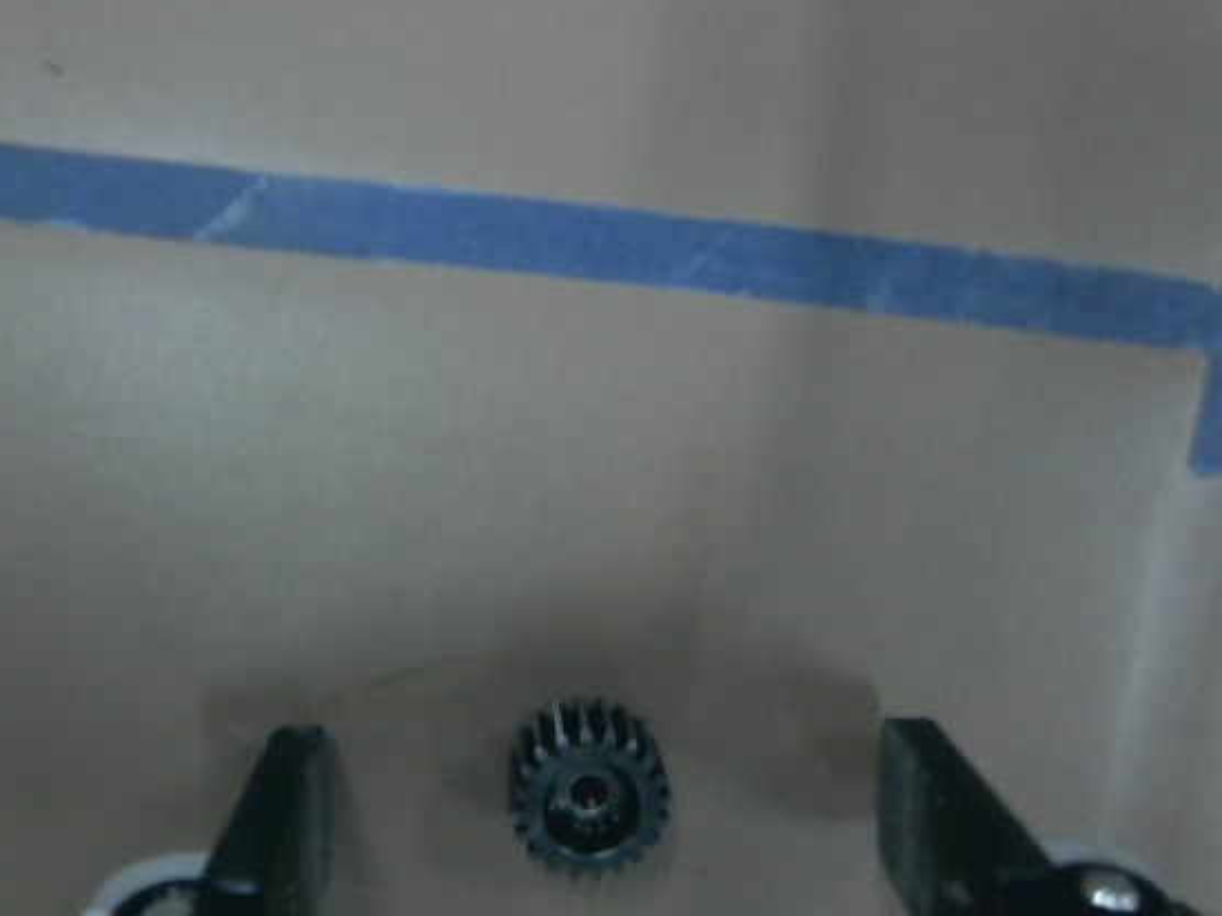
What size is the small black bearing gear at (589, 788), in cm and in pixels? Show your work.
True size: about 2.3 cm
Edge pixels: (589, 701), (589, 872)
Size in pixels = 872 - 701 = 171 px
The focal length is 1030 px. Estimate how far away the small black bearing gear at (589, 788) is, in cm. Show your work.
Depth = focal length * true size / size in pixels = 1030 * 2.3 / 171 = 13.9 cm
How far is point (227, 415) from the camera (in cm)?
14.0
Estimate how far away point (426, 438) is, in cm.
14.2
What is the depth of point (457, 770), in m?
0.148
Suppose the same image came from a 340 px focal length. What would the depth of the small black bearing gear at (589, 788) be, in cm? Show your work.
Depth = focal length * true size / size in pixels = 340 * 2.3 / 171 = 4.6 cm
